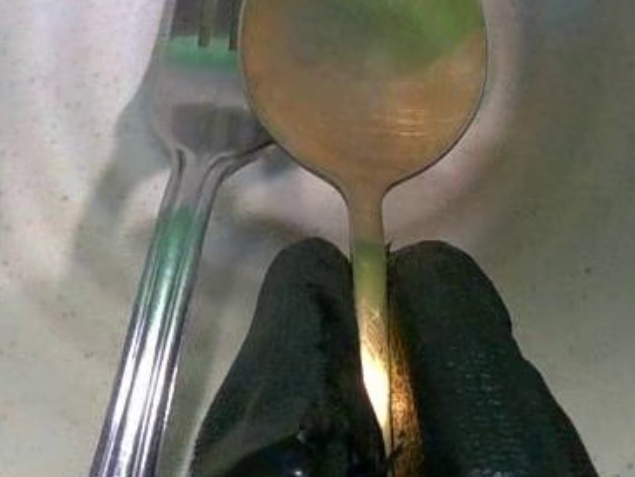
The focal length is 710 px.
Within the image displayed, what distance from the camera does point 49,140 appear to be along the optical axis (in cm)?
13.4

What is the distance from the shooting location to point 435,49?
0.364 ft

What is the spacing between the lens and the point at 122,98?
13.7 cm

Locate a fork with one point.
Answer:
[176, 230]

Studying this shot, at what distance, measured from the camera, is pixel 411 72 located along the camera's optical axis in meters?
0.112

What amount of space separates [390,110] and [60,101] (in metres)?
0.066

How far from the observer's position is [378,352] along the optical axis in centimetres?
8.4

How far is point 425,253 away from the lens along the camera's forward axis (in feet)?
0.348

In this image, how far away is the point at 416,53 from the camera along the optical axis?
11.1 cm

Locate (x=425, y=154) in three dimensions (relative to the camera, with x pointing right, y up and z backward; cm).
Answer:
(1.7, 1.3, -11.3)

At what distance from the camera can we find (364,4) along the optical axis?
0.369 feet

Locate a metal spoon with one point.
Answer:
(366, 39)

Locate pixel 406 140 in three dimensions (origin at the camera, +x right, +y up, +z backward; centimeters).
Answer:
(1.4, 1.6, -11.2)
